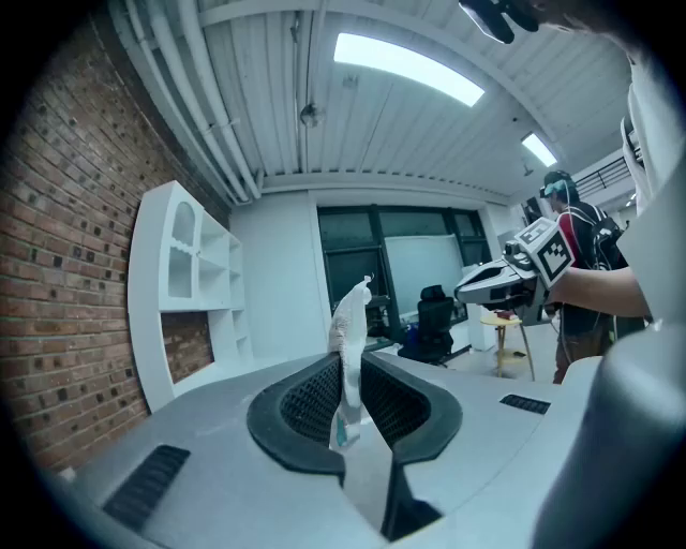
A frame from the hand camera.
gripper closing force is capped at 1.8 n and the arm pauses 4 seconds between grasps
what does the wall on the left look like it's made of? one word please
brick
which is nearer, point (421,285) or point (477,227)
point (421,285)
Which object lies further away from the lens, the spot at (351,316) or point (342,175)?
point (342,175)
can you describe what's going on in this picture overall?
a gripper with dark textured jaws is holding a crumpled whitish item upright in an indoor room. there's a white shelving unit on the left, windows and a dark office chair at the back, and a person wearing a headset and backpack on the right. another arm on the right has a device with black and white square markers.
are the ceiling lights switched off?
no, they're on
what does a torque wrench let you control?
how tightly a bolt or nut is turned
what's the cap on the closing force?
the closing force is capped at 1.8 n.
